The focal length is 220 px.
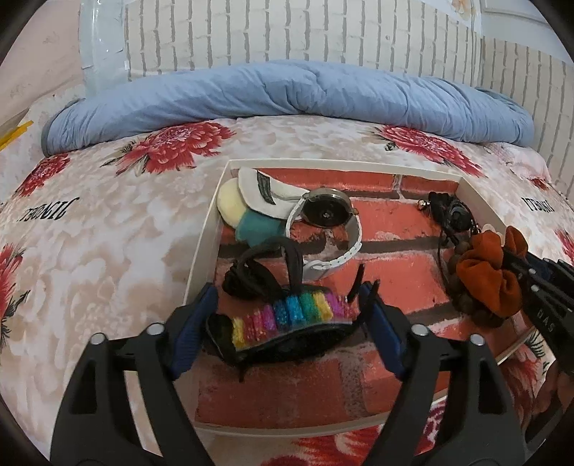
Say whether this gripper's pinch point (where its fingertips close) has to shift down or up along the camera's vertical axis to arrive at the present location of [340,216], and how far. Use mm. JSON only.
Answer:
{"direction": "up", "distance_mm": 44}

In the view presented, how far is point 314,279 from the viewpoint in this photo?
0.486ft

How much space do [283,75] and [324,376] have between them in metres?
0.580

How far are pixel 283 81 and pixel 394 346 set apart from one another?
55.2cm

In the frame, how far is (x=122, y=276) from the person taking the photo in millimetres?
150

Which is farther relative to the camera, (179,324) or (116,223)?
(116,223)

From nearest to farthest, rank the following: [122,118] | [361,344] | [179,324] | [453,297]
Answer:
[179,324] → [361,344] → [453,297] → [122,118]

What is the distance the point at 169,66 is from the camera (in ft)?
2.198

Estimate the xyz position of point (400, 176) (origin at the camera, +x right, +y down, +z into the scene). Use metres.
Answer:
(0.145, -0.067, 0.252)

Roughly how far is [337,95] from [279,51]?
19.21 inches

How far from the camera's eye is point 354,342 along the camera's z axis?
0.409 ft

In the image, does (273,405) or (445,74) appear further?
(445,74)

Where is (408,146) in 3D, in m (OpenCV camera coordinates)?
(0.262, -0.175, 0.403)

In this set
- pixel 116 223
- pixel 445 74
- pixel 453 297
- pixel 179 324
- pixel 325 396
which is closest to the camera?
pixel 179 324

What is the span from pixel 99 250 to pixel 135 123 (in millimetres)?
460

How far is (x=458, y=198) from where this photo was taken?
0.856 ft

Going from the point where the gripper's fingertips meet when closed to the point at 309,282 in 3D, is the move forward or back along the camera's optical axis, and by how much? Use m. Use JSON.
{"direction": "forward", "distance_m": 0.019}

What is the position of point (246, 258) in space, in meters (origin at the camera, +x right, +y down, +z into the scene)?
(-0.024, 0.018, 0.129)

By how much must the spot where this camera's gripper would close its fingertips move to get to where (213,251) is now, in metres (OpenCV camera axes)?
(-0.056, -0.017, 0.035)

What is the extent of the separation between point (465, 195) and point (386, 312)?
0.940 ft

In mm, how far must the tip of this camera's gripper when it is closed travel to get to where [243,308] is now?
36

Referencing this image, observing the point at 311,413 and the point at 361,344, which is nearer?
the point at 311,413

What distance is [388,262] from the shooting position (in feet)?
0.571

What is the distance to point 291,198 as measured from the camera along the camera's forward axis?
0.627 ft

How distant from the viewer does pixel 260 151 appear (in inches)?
13.18

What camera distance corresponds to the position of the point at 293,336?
3.55 inches
